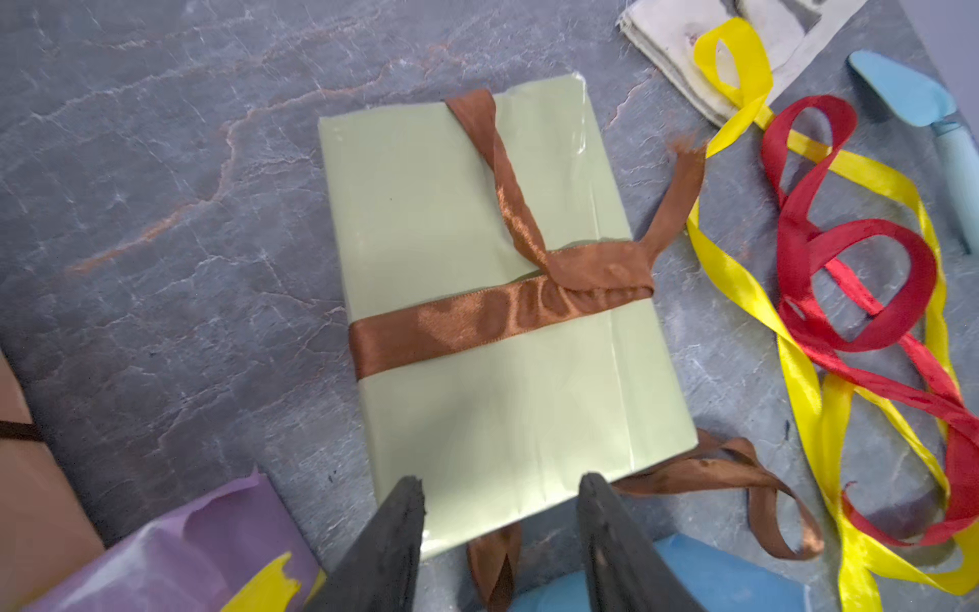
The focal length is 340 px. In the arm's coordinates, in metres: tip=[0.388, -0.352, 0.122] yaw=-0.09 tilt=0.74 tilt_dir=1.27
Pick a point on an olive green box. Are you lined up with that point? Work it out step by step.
Olive green box: at (477, 212)
Where the gripper would land if lowered vertically: (474, 468)
Offset right in the picture ≈ -0.001 m
Offset up in the picture ≈ 0.098 m
Picture right, in the arm's axes = (cos(yaw), sin(yaw)) = (cos(-0.09), sin(-0.09)) = (0.996, -0.090)
Picture up, in the arm's axes = (-sin(yaw), cos(yaw)) = (0.090, 0.996)
Move = offset right · picture right + offset up · picture up = -0.001 · (0.996, -0.090) + 0.098 · (0.090, 0.996) = (0.008, 0.098) m
Goal = tip + move = (0.388, -0.352) + (0.008, 0.098) = (0.396, -0.254) m
Distance to move = √(0.008² + 0.098²) = 0.098 m
Lined up (within 0.02 m)? 0.098 ≥ 0.02, so no
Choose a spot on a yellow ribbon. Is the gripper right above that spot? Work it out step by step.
Yellow ribbon: at (271, 577)
Where the gripper would land if lowered vertically: (474, 468)
Offset right in the picture ≈ -0.066 m
Offset up in the picture ≈ -0.027 m
Picture right, in the arm's axes = (cos(yaw), sin(yaw)) = (cos(-0.09), sin(-0.09)) = (0.996, -0.090)
Picture up, in the arm's axes = (-sin(yaw), cos(yaw)) = (0.090, 0.996)
Move = offset right · picture right + offset up · picture up = -0.066 · (0.996, -0.090) + (-0.027) · (0.090, 0.996) = (-0.068, -0.021) m
Goal = tip + move = (0.388, -0.352) + (-0.068, -0.021) = (0.320, -0.373) m
Distance to move = √((-0.068)² + (-0.021)²) = 0.071 m
Lined up (within 0.02 m)? 0.071 ≥ 0.02, so no
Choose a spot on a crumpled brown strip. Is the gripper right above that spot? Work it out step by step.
Crumpled brown strip: at (716, 471)
Where the gripper would land if lowered vertically: (474, 468)
Offset right in the picture ≈ 0.153 m
Offset up in the picture ≈ -0.016 m
Picture right, in the arm's axes = (cos(yaw), sin(yaw)) = (cos(-0.09), sin(-0.09)) = (0.996, -0.090)
Picture up, in the arm's axes = (-sin(yaw), cos(yaw)) = (0.090, 0.996)
Move = offset right · picture right + offset up · picture up = 0.153 · (0.996, -0.090) + (-0.016) · (0.090, 0.996) = (0.151, -0.030) m
Goal = tip + move = (0.388, -0.352) + (0.151, -0.030) = (0.539, -0.382) m
Distance to move = √(0.151² + (-0.030)²) = 0.154 m
Lined up (within 0.02 m)? 0.154 ≥ 0.02, so no
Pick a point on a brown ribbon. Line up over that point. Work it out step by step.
Brown ribbon: at (493, 318)
Where the gripper would land if lowered vertically: (474, 468)
Offset right in the picture ≈ 0.006 m
Offset up in the picture ≈ 0.055 m
Picture right, in the arm's axes = (cos(yaw), sin(yaw)) = (cos(-0.09), sin(-0.09)) = (0.996, -0.090)
Picture up, in the arm's axes = (-sin(yaw), cos(yaw)) = (0.090, 0.996)
Move = offset right · picture right + offset up · picture up = 0.006 · (0.996, -0.090) + 0.055 · (0.090, 0.996) = (0.011, 0.054) m
Goal = tip + move = (0.388, -0.352) + (0.011, 0.054) = (0.399, -0.298) m
Distance to move = √(0.011² + 0.054²) = 0.055 m
Lined up already (within 0.02 m)? 0.055 ≥ 0.02, so no
